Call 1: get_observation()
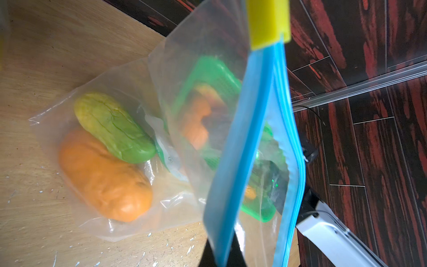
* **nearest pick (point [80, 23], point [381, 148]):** point [80, 23]
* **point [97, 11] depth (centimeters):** 28
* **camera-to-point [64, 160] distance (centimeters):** 21
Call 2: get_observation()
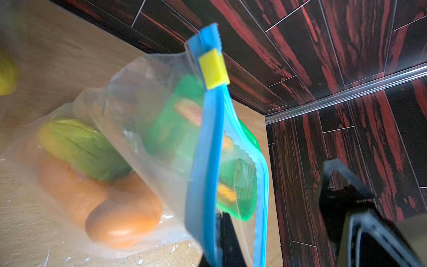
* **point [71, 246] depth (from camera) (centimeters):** 24
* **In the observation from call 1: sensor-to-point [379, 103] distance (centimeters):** 56
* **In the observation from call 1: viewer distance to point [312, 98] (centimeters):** 71
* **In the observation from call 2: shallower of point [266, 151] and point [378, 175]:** point [378, 175]
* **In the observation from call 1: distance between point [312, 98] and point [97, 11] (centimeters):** 80
